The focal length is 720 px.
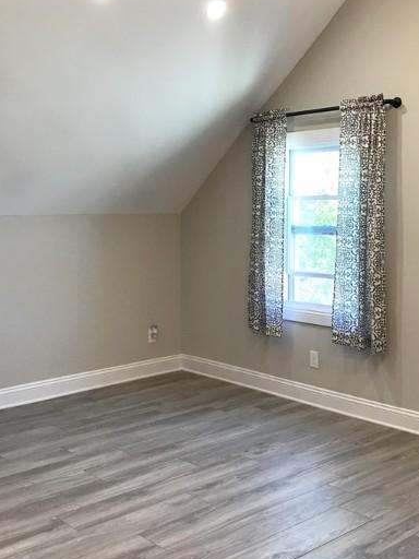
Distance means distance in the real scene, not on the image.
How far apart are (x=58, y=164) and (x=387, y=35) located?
2.22 m

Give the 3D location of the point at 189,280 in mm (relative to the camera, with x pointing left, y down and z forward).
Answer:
(170, 5, 6003)

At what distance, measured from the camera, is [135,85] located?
439cm

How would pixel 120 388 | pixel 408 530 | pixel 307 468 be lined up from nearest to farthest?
pixel 408 530, pixel 307 468, pixel 120 388

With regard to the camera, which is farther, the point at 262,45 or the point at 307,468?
the point at 262,45

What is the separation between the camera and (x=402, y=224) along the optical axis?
4450 millimetres

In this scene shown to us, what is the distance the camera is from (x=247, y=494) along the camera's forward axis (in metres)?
3.56

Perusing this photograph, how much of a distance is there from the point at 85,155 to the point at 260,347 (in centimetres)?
193

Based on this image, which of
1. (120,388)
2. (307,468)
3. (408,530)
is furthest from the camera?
(120,388)

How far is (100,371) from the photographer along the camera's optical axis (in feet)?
18.1

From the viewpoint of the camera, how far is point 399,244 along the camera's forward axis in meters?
4.47

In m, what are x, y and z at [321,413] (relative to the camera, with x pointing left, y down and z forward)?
(-0.75, 0.90, 4.88)

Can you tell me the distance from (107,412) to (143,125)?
195cm

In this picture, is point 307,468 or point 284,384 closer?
point 307,468

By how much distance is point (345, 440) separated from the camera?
4340 mm

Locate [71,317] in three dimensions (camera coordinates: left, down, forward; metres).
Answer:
(1.03, 0.28, 5.32)

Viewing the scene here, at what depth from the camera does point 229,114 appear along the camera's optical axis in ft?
16.8

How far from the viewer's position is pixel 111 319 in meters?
5.59

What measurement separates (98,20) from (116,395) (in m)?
2.68

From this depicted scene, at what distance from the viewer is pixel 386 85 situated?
4.48 metres

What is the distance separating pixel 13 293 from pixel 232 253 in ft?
5.60

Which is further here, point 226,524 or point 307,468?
point 307,468

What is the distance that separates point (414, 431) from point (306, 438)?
2.22 feet
